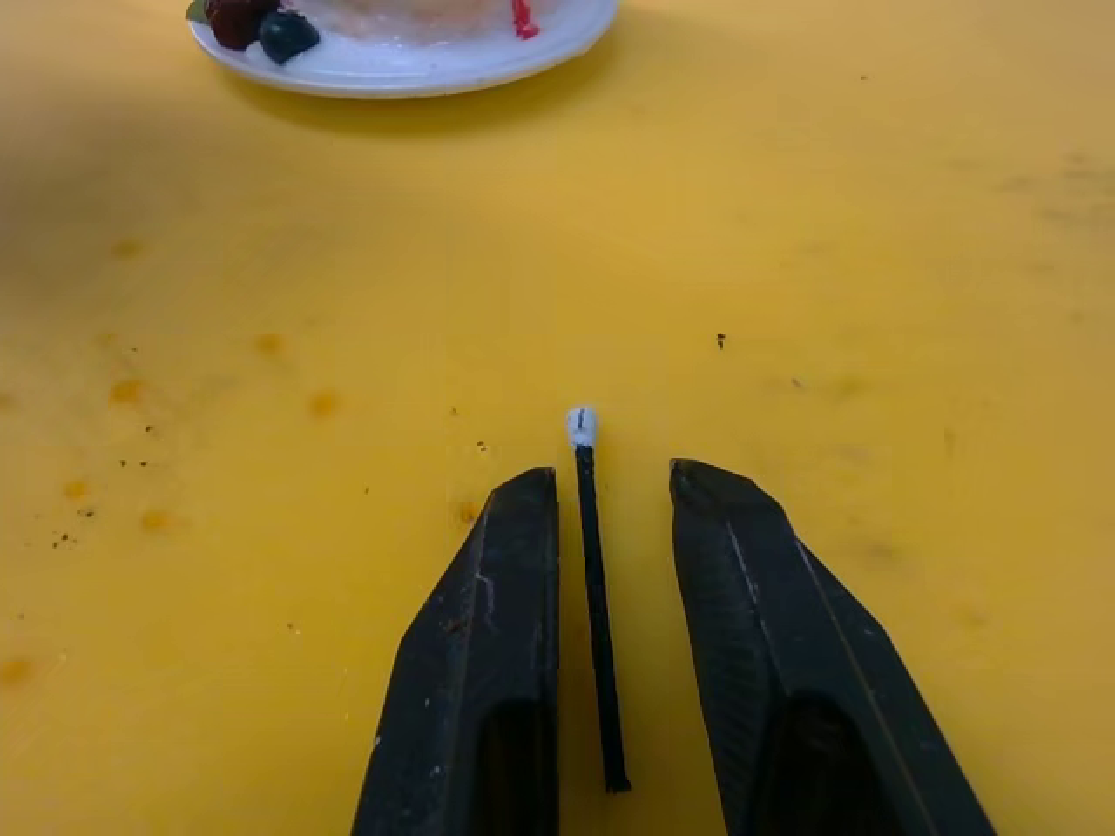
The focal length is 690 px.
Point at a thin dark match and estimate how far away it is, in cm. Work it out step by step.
Position in the image: (594, 608)
Opposite edges: (580, 406), (615, 791)
Span in pixels = sqrt((615 - 580)^2 + (791 - 406)^2) = 387 px
Real span: about 5.8 cm
Distance = focal length * real span / span in pixels = 690 * 5.8 / 387 = 10.3 cm
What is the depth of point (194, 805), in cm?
8.0
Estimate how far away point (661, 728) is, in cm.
8.4
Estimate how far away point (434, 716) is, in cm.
6.1
